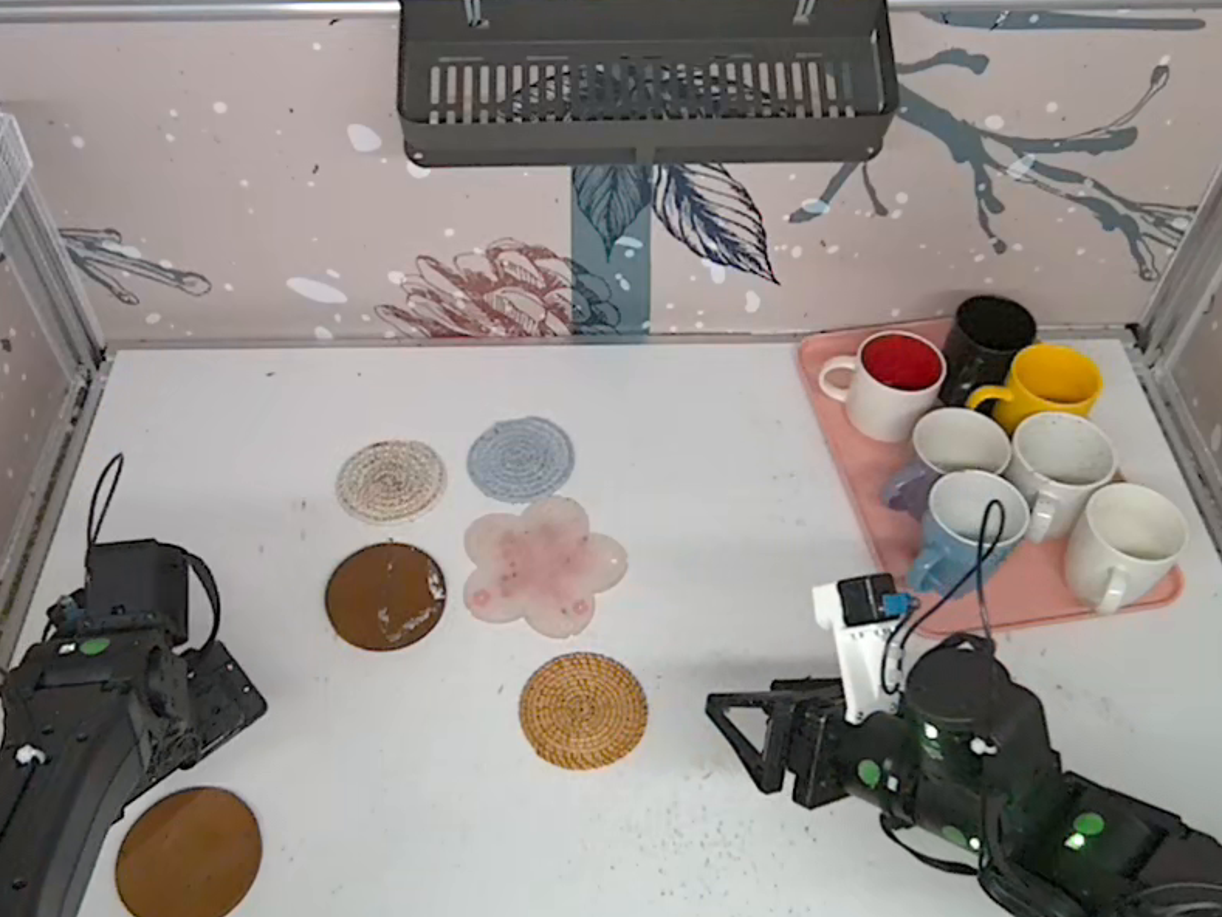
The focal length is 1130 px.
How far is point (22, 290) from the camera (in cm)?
116.7
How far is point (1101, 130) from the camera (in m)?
1.091
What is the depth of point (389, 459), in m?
1.130
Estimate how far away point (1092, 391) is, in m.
1.069
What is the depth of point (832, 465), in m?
1.127
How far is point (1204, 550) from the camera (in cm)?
106.8
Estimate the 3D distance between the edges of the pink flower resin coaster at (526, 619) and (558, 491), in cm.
13.6
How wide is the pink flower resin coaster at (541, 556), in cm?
14.8
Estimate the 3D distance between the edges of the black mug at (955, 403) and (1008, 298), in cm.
12.5
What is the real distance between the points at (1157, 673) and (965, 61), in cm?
57.3
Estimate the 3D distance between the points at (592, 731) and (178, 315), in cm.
66.4
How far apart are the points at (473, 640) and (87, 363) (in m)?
0.580
